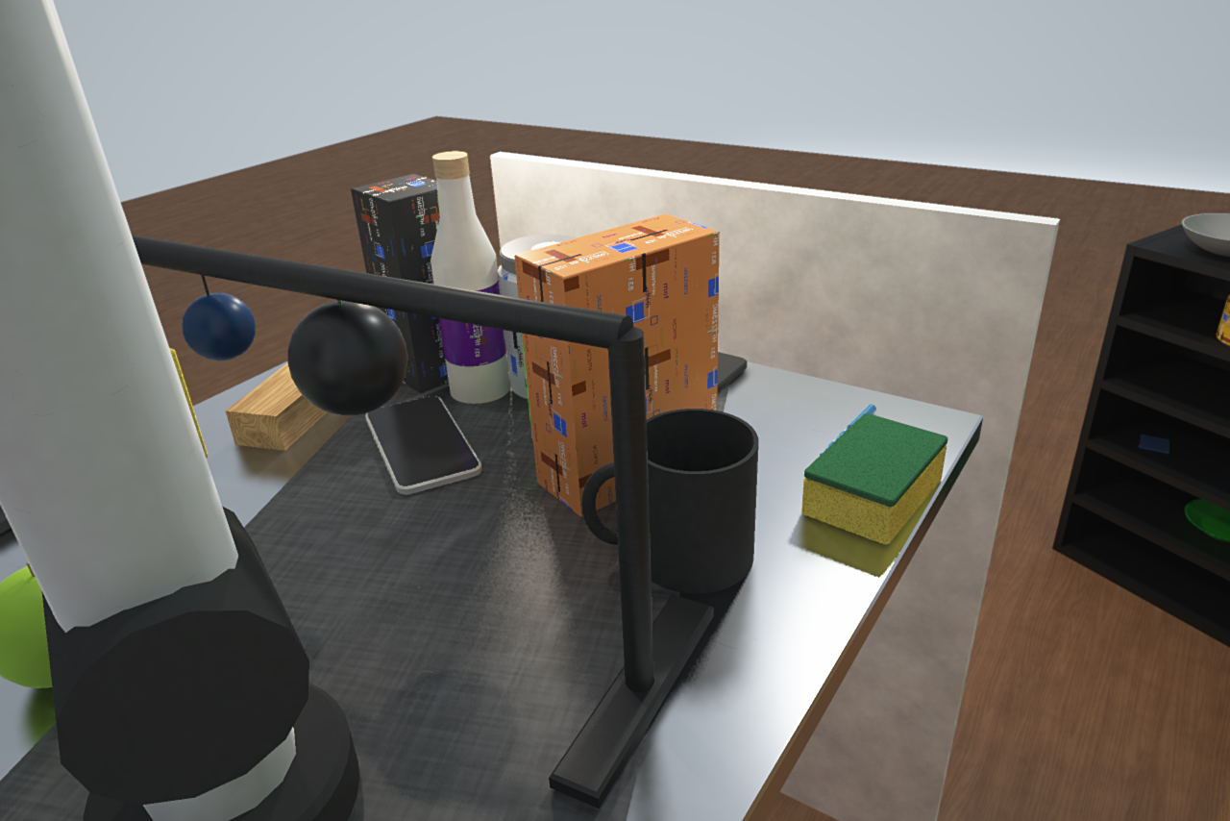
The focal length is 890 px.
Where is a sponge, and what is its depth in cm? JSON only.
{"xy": [873, 477], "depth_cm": 65.5}
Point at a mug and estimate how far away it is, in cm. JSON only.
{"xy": [694, 503], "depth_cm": 57.3}
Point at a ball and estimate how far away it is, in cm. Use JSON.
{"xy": [347, 358], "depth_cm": 48.4}
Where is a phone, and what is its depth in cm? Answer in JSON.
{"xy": [422, 445], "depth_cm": 78.3}
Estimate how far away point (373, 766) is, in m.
0.50
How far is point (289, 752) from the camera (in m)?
0.46
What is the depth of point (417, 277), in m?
0.84
